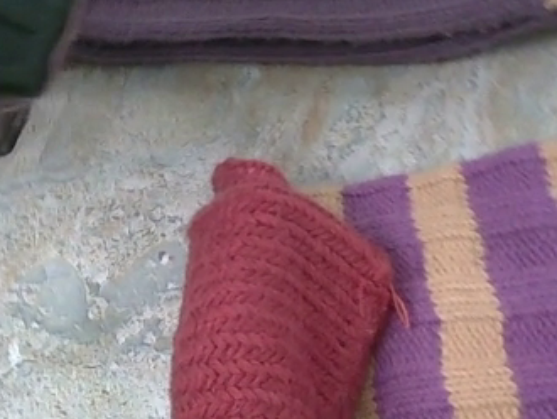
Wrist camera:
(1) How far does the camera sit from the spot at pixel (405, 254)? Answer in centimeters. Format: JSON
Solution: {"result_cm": 11.8}
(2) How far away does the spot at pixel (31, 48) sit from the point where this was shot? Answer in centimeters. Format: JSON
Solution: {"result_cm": 7.6}
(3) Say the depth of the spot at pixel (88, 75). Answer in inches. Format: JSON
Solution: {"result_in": 7.1}
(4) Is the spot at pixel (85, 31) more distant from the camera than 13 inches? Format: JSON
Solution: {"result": false}
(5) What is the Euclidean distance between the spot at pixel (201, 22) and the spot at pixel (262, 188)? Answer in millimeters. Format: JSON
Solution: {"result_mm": 66}
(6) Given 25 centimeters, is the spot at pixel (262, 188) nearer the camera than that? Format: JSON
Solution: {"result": true}
